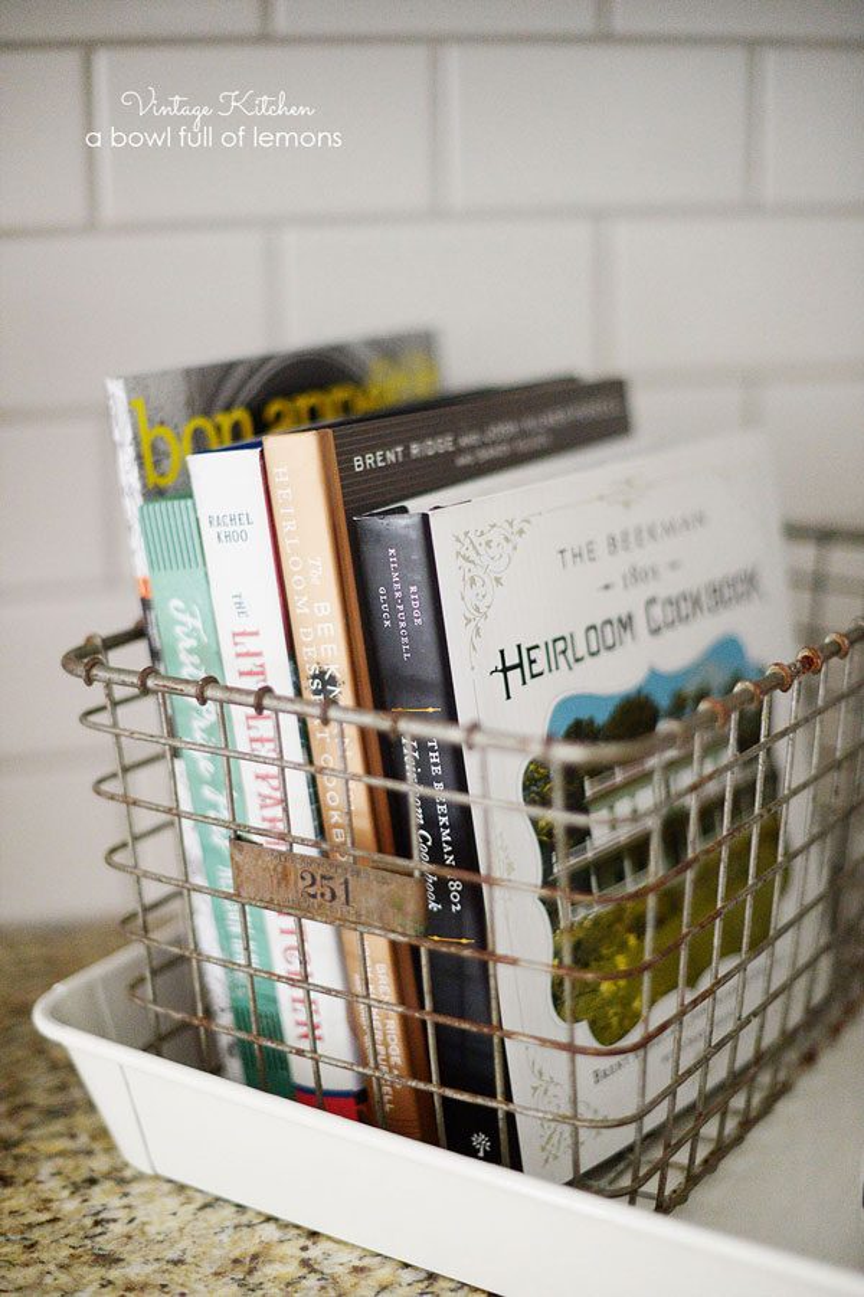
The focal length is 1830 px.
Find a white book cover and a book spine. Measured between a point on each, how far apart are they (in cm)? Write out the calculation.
White book cover: pixel (578, 670), depth ~ 67.5 cm
Book spine: pixel (344, 749), depth ~ 62.6 cm
Offset in the image plane ~ 8.8 cm
Depth offset = 67.5 - 62.6 = 4.9 cm
Straight-line distance = sqrt(offset in the image plane**2 + depth offset**2) = sqrt(8.8**2 + 4.9**2) = 10.1 cm
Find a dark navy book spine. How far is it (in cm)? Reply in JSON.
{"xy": [435, 818], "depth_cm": 64.1}
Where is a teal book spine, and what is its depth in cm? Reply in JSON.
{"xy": [209, 769], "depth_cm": 68.4}
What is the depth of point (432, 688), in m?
0.633
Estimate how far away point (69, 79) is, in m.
0.834
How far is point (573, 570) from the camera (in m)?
0.680
